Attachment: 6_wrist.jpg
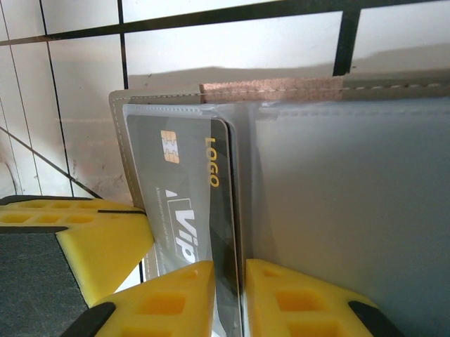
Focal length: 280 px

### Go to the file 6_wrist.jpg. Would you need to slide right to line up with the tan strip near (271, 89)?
yes

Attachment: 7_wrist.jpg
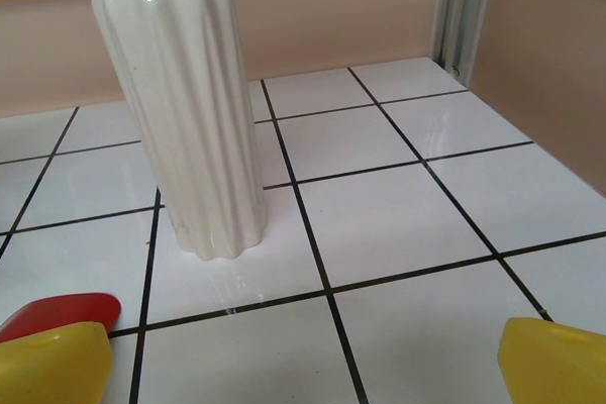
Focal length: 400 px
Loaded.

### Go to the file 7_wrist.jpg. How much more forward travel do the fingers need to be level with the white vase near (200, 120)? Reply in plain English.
Looking down the gripper's axis, the fingertips are behind the white vase near (200, 120) by 10.9 centimeters.

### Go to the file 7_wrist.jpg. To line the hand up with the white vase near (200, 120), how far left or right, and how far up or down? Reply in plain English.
The gripper is lined up with the white vase near (200, 120) once it moves 4.6 centimeters left and 2.2 centimeters up.

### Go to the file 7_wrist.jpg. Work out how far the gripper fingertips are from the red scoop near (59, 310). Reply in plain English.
Distance from the claw tips to the red scoop near (59, 310) is estimated at 17.2 centimeters.

